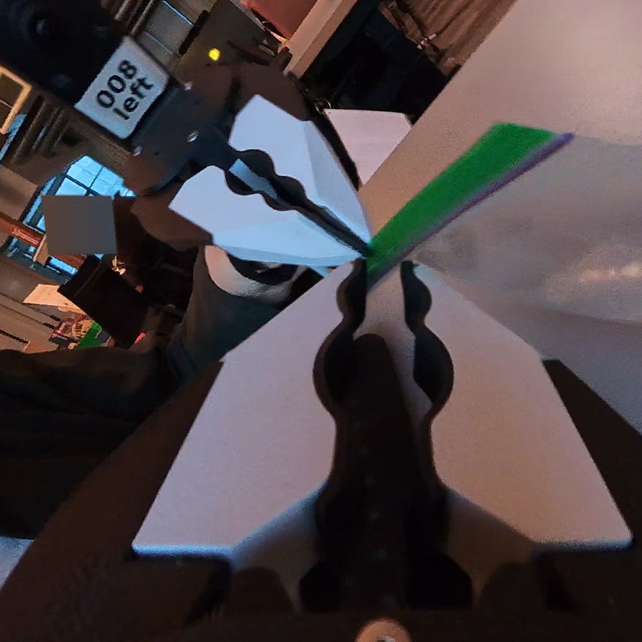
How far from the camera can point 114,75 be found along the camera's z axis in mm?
237

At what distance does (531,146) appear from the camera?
95mm

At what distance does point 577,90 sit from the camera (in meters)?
0.325

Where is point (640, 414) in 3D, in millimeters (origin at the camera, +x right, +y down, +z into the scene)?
(126, 36, 178)

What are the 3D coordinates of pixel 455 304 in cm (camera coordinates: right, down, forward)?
(3.1, -0.4, 10.8)

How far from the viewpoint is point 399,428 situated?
28.6 cm

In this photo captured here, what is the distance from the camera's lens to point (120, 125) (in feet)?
0.827

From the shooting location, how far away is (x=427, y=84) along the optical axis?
5.062 ft

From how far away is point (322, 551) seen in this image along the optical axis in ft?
0.249

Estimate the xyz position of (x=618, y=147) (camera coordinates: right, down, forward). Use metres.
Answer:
(0.173, -0.100, 0.260)

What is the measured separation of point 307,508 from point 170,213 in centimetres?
17.8

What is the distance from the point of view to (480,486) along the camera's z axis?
6.9 centimetres

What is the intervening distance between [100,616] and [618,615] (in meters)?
0.059

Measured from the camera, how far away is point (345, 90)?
5.689 ft
